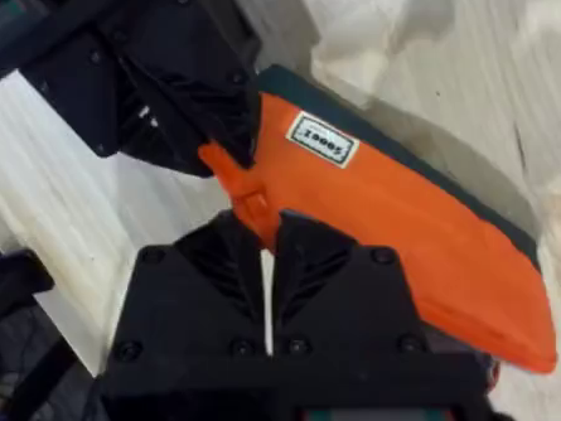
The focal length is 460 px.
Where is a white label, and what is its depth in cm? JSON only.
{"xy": [313, 132], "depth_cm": 24.9}
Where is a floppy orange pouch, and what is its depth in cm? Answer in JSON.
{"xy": [332, 173], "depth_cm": 24.4}
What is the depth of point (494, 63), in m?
0.251
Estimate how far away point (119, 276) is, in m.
0.414
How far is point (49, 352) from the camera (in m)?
1.526
